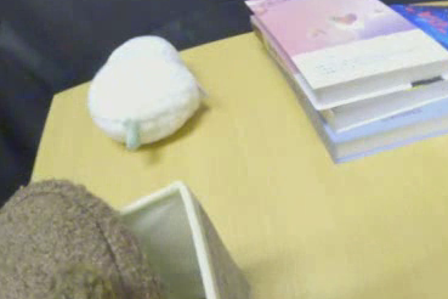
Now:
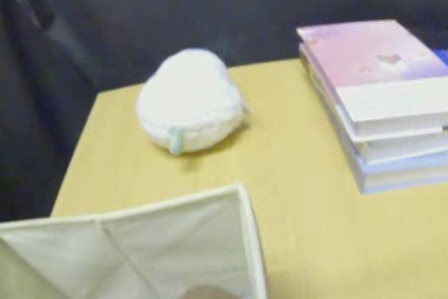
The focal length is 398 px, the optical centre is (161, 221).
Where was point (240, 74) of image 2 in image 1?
[194, 56]
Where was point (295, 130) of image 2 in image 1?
[257, 106]
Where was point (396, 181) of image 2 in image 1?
[370, 146]
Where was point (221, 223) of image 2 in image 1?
[170, 227]
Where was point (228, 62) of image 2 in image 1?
[180, 45]
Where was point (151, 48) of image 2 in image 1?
[100, 41]
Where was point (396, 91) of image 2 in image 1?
[356, 52]
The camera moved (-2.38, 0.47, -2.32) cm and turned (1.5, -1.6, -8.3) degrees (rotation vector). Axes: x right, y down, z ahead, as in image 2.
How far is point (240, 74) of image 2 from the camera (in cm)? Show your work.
Same point in image 1: (194, 56)
Lens distortion: too large to triangulate
Depth ≈ 68.2 cm
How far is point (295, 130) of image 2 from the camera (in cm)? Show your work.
Same point in image 1: (257, 106)
Lens distortion: too large to triangulate
Depth ≈ 53.0 cm
